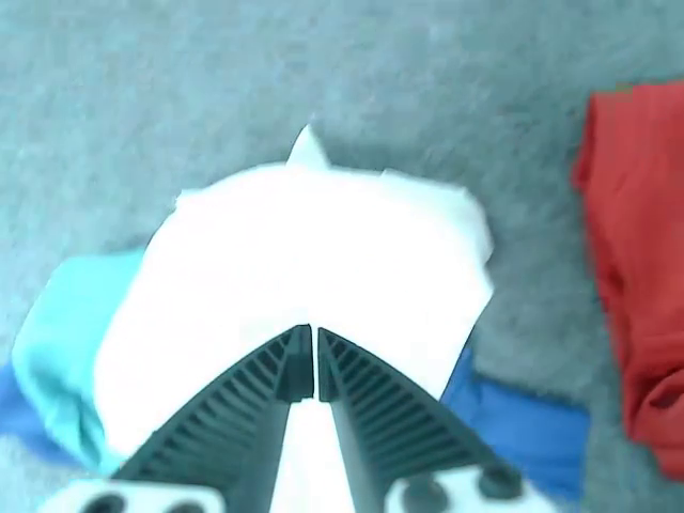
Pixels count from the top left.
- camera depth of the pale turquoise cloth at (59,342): 25 centimeters
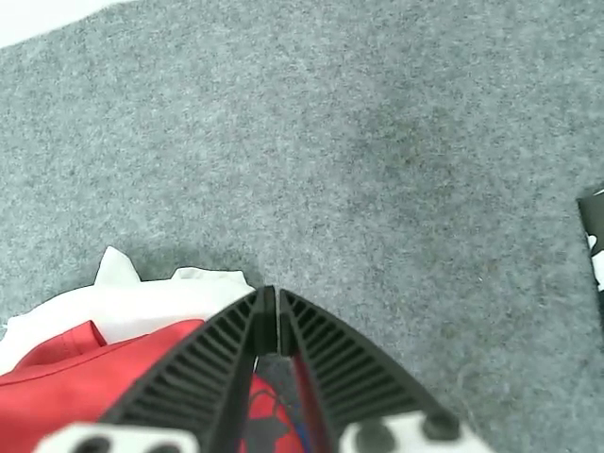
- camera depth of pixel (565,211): 29 centimeters
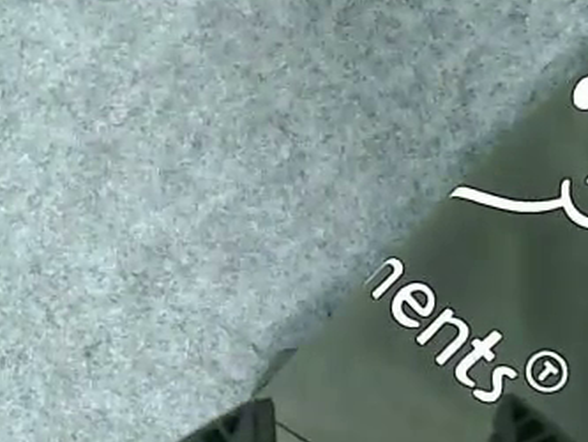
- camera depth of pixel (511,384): 23 centimeters
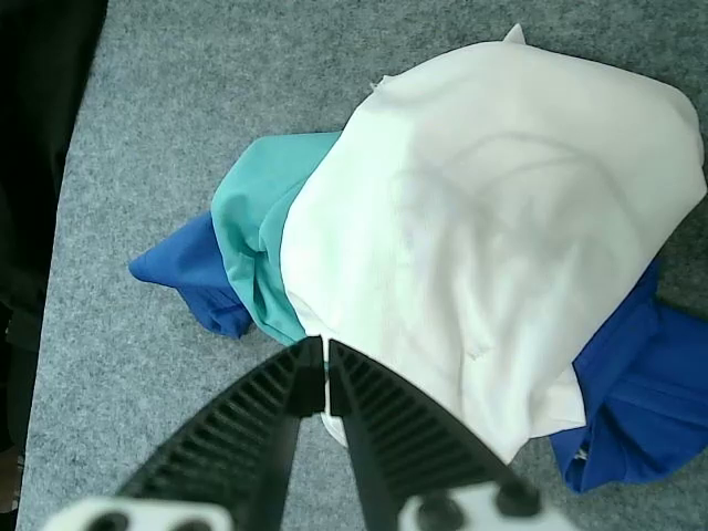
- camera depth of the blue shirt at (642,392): 25 centimeters
